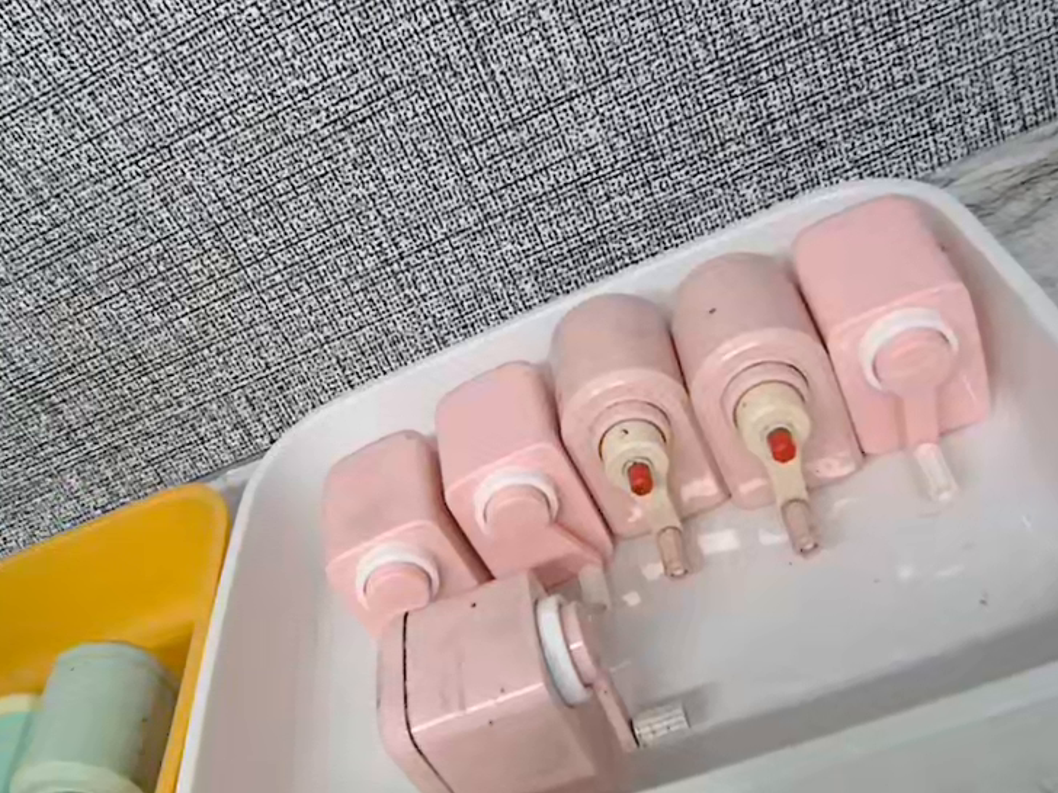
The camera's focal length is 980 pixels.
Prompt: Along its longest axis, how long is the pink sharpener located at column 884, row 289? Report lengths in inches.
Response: Somewhere around 3.7 inches.

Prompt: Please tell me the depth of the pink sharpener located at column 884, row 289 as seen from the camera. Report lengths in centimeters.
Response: 37.5 centimeters, roughly.

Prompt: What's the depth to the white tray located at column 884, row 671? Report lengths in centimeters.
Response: Looks like 35.6 centimeters.

